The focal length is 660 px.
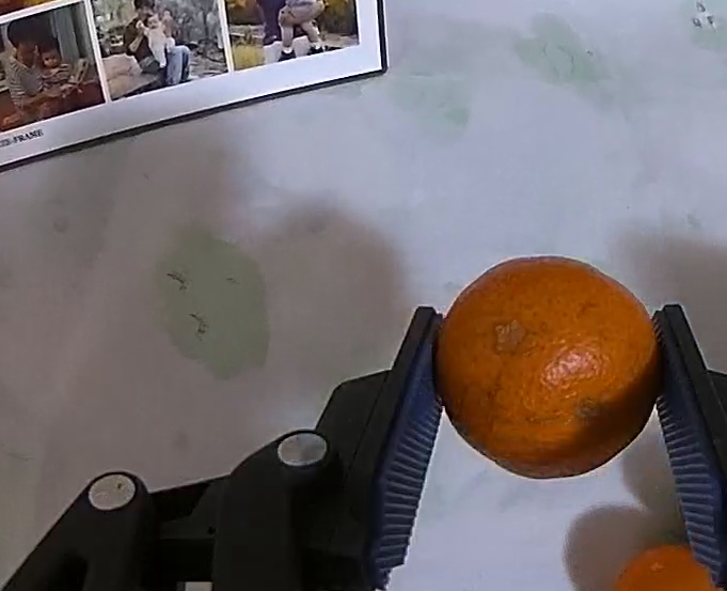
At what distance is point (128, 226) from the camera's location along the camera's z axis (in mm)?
282

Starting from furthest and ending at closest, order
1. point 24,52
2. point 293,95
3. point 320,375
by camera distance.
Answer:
point 293,95
point 24,52
point 320,375

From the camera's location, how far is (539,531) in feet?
0.674

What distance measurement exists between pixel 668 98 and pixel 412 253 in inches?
7.03

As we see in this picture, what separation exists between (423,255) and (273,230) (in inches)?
2.55

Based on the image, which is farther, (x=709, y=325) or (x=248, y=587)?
(x=709, y=325)

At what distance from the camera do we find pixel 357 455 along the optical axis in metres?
0.086

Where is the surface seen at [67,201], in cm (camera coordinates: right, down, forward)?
(-14.4, -3.6, 29.0)

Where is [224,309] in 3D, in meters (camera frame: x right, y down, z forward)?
(-0.055, 0.007, 0.258)

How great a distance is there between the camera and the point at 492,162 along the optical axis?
0.978 ft

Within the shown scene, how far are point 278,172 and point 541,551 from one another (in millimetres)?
195

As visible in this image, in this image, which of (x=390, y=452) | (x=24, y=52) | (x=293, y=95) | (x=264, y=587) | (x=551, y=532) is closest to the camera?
(x=264, y=587)

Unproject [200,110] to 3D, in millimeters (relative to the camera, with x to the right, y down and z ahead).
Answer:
(-86, -88, 317)

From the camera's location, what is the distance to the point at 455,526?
0.685 feet

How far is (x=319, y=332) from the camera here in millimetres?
252

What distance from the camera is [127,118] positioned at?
0.306m

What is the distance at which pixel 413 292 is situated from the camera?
0.261 meters

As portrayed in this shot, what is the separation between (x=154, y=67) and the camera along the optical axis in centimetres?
29.6

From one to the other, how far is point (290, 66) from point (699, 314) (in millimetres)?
227

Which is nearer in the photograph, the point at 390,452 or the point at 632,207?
the point at 390,452

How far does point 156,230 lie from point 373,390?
20.9 centimetres

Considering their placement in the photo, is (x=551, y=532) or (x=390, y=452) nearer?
(x=390, y=452)

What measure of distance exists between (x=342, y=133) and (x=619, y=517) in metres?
0.211
